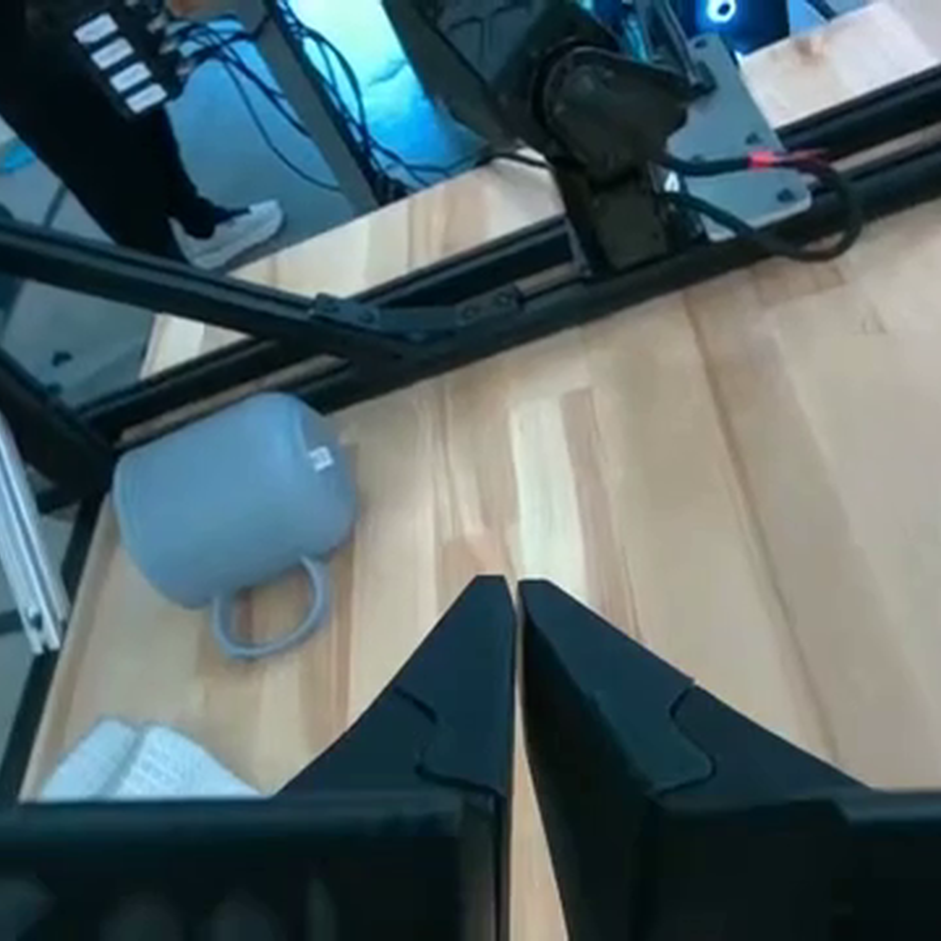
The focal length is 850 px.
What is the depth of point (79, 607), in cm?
48.6
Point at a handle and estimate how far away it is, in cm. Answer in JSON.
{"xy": [249, 652], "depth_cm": 40.7}
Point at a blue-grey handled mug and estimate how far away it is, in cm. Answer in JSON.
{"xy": [231, 487], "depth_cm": 38.0}
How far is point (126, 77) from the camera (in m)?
1.410
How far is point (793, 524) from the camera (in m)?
0.335
